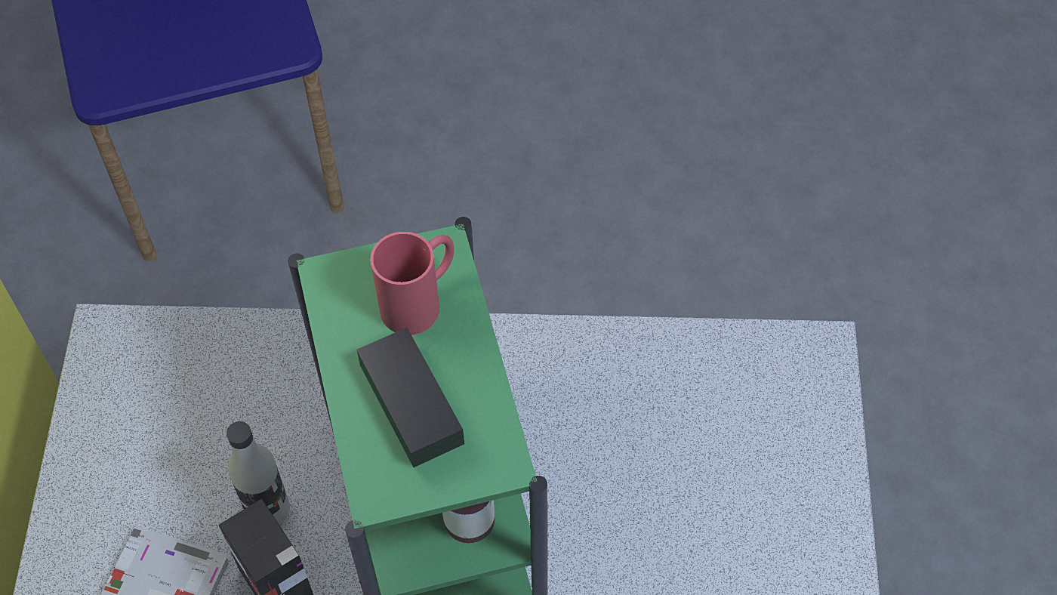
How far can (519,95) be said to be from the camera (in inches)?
127.60

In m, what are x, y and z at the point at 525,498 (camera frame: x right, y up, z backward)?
(-0.004, -0.273, -2.095)

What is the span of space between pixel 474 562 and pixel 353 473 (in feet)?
0.796

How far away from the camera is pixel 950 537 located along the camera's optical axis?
2712 millimetres

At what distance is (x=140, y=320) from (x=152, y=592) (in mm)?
430

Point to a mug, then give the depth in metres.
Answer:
[406,266], 1.728 metres

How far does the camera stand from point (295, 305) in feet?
9.766

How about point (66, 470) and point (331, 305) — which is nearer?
point (331, 305)

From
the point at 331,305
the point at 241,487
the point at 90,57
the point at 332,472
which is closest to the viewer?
the point at 331,305

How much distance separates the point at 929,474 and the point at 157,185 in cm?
161.1

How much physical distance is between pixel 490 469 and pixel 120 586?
65.0 centimetres

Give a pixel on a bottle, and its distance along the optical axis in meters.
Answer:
(255, 472), 1.946 meters

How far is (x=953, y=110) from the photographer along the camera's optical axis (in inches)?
126.28

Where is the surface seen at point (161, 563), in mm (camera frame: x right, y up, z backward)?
(-483, -351, -2034)

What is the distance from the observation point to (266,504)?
2012mm

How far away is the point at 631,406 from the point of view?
2166mm

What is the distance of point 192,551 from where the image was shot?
2.043m

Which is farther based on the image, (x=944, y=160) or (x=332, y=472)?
(x=944, y=160)

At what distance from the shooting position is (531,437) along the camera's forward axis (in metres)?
2.143
